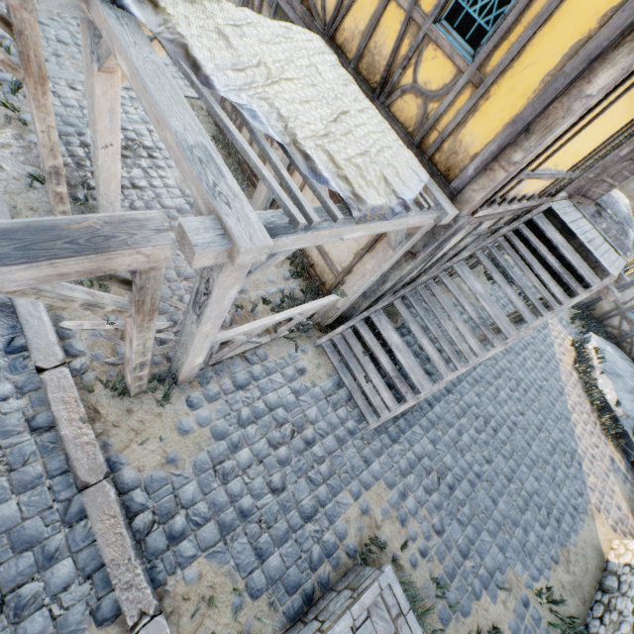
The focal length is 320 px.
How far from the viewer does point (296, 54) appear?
3717 millimetres

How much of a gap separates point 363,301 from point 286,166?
2856 millimetres

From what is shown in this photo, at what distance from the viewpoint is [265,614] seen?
3570 mm

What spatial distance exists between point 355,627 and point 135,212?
14.1 feet

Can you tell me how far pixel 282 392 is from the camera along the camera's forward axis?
196 inches

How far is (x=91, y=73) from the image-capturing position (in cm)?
319

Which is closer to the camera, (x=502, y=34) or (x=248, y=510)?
(x=502, y=34)

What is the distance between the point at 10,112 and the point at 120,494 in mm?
6228

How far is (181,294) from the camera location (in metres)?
4.99

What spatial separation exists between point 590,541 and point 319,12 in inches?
426

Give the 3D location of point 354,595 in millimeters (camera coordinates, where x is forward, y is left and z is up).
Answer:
(3559, -417, -3130)

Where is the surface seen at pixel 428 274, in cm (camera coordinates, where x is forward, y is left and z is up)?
(582, -205, 77)

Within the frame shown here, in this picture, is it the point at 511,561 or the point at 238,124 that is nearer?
the point at 511,561

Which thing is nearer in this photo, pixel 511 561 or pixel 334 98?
pixel 334 98

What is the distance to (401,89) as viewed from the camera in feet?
13.4

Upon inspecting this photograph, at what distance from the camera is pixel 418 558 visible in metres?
4.69

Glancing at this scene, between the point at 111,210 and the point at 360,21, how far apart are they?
4340 millimetres

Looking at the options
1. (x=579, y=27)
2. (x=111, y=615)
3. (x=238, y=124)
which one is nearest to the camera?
(x=579, y=27)

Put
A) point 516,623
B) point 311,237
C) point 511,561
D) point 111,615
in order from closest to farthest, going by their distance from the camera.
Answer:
point 311,237, point 111,615, point 516,623, point 511,561

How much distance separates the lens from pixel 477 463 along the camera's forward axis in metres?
6.14

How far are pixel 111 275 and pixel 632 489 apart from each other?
12133 millimetres

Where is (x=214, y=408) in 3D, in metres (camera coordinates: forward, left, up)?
(4.39, 1.42, -1.27)

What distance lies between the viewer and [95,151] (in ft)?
12.8
